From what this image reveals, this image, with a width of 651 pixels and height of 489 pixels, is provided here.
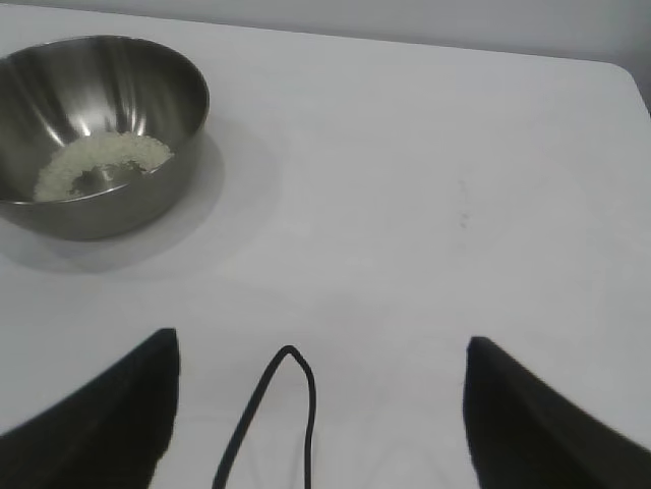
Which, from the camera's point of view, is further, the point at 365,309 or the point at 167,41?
the point at 167,41

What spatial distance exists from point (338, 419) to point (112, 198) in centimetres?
20.6

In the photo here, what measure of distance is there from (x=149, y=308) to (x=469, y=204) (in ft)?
0.927

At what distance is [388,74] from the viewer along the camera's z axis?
0.619 m

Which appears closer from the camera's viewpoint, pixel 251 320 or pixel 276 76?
pixel 251 320

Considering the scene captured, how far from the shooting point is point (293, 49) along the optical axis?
65.7 cm

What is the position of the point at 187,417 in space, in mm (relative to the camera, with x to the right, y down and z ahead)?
(-89, 115, 330)

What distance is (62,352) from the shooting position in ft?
1.175

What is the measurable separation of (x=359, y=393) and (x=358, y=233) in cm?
14.3

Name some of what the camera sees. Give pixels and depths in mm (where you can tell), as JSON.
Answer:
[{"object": "bowl", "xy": [96, 133], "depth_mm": 484}, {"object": "black cable", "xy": [247, 416]}]

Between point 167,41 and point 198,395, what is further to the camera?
point 167,41

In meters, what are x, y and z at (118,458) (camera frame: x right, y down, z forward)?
(-0.035, 0.038, 0.088)

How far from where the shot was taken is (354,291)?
1.307ft

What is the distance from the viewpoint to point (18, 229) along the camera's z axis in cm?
43.2

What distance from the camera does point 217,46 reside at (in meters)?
0.657

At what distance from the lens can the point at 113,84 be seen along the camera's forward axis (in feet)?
1.572

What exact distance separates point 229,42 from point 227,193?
0.287m

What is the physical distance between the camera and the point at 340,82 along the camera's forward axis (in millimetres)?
606
